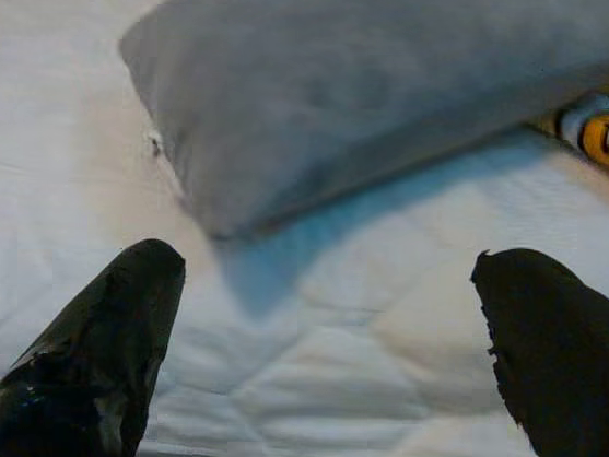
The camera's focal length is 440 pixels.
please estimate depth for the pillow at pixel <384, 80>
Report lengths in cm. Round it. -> Roughly 25 cm
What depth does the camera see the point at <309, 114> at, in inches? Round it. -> Roughly 9 in
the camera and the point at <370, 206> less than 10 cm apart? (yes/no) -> No
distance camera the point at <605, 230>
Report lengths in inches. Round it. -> Roughly 13 in
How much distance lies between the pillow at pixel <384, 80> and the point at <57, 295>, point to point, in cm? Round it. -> Roughly 26 cm
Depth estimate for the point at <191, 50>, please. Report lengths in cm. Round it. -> Roughly 28 cm
